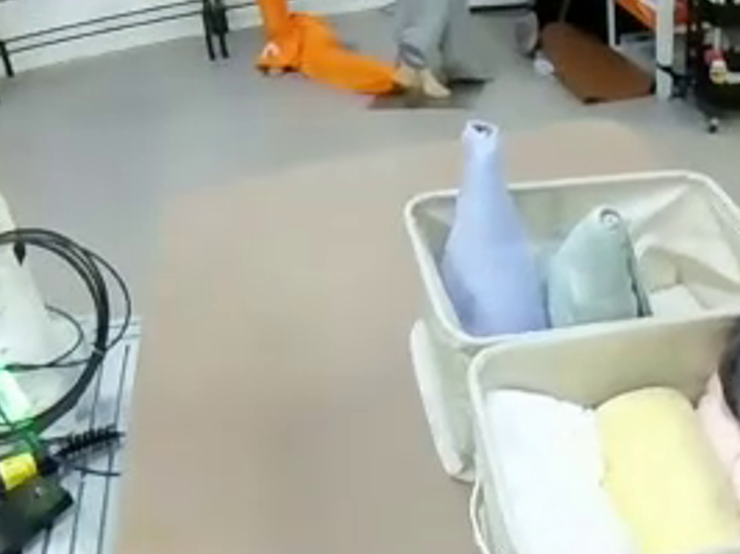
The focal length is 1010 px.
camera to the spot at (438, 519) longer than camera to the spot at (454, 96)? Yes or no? no
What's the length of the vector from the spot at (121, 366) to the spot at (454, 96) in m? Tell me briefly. About 2.637 m.
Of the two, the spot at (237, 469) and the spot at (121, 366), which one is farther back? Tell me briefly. The spot at (121, 366) is deeper.
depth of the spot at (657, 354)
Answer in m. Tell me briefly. 0.696 m or so.
